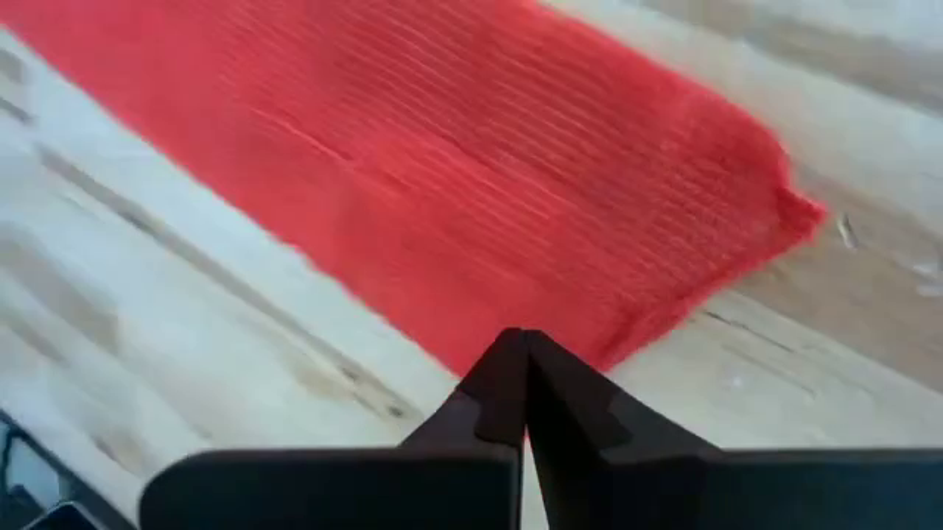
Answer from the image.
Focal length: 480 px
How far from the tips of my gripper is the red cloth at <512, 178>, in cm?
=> 3.9
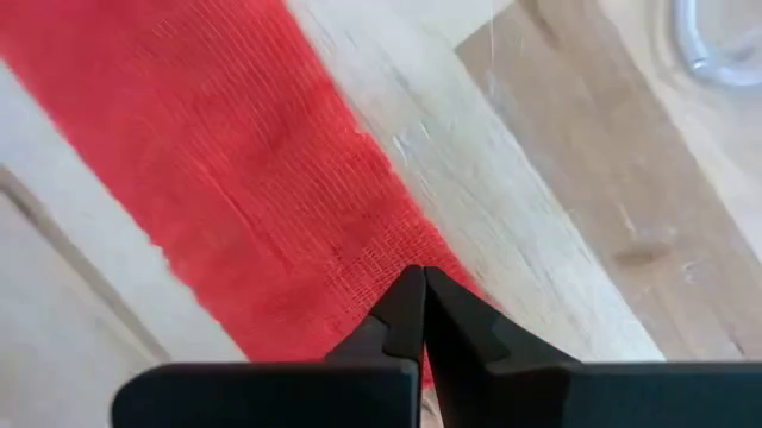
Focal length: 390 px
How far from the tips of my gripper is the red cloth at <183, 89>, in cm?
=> 11.2
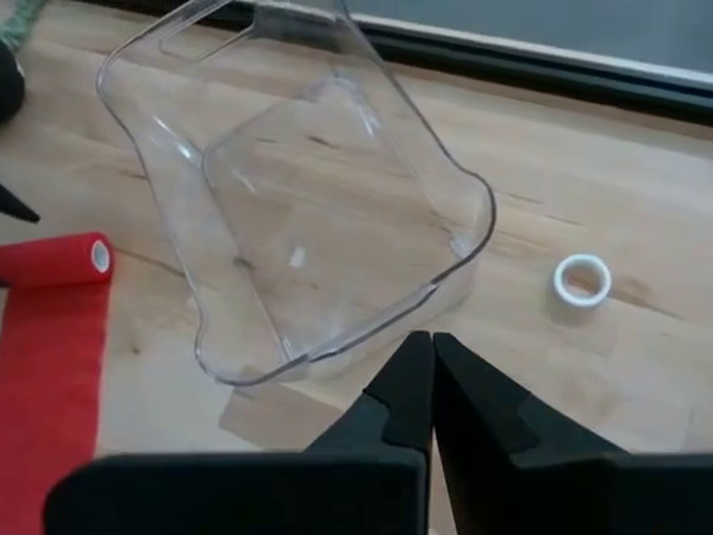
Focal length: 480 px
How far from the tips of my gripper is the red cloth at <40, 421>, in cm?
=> 38.8
